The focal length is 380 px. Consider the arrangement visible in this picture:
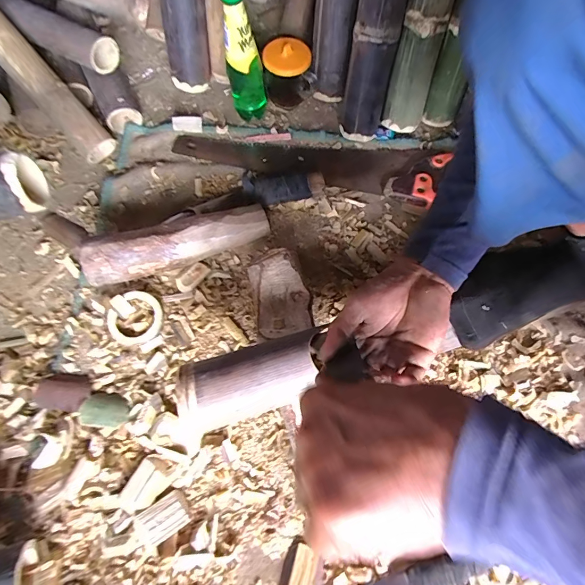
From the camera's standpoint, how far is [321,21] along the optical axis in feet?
1.86

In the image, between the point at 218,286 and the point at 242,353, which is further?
the point at 218,286

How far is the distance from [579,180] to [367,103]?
0.42 m

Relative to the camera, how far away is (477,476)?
17.4cm

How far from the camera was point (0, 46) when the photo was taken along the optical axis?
542mm

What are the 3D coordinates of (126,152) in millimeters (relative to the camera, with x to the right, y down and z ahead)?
(-277, -236, 629)

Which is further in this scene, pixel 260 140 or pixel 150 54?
pixel 150 54

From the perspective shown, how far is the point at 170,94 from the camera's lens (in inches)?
26.43

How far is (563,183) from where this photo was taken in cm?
24.7

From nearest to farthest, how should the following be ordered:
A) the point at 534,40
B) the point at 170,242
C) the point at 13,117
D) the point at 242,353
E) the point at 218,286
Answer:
the point at 534,40 → the point at 242,353 → the point at 170,242 → the point at 218,286 → the point at 13,117

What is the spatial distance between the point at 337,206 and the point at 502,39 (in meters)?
0.43

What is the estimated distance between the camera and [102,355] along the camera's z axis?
52.2 cm

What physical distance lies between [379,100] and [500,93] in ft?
1.45

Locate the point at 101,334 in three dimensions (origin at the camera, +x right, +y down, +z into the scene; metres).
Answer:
(-0.262, 0.056, 0.532)

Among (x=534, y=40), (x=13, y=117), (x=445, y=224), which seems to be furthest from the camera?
(x=13, y=117)

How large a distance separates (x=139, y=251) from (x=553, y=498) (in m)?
0.48

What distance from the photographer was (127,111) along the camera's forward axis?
61.0 cm

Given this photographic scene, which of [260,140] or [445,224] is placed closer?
[445,224]

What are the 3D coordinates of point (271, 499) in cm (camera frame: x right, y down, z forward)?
(-2.4, 24.4, 46.7)

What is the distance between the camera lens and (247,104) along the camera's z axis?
62.5 cm

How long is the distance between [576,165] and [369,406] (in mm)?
196

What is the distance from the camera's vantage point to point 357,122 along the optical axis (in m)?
0.60

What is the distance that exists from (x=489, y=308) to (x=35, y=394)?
0.56 m
